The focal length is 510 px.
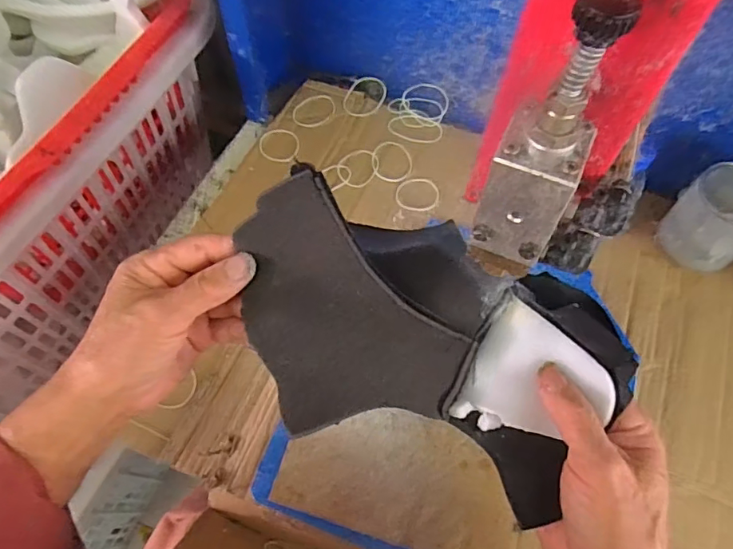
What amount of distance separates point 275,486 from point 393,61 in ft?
1.570

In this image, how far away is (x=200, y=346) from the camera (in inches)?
13.44

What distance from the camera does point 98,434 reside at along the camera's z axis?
0.304m

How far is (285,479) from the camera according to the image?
440 millimetres

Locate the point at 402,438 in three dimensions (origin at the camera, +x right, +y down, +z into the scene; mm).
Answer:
(32, 146, 459)

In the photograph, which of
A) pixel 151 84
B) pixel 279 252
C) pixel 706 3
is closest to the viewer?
pixel 706 3

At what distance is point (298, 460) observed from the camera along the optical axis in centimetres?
44.9

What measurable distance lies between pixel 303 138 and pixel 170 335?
39.0 cm

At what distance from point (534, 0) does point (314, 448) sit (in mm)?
384

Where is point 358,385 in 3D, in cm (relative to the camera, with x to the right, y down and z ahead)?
(-0.5, 6.5, 30.0)

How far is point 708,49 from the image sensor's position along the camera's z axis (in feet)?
1.496

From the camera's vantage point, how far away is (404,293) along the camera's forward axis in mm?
311

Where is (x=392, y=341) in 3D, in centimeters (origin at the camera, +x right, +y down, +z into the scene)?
(1.5, 3.9, 30.5)

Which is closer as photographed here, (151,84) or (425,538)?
(425,538)

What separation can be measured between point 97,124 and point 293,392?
0.367 metres

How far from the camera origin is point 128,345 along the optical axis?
0.285 meters

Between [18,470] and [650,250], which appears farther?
[650,250]

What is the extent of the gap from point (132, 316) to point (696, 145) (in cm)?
56.8

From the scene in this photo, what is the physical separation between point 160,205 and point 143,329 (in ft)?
1.569

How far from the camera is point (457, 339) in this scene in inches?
11.90

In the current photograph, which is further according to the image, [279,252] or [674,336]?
[674,336]

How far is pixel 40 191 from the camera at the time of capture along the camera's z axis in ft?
1.540

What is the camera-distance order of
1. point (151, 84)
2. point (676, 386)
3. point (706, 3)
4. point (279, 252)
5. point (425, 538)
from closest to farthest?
point (706, 3), point (279, 252), point (425, 538), point (676, 386), point (151, 84)
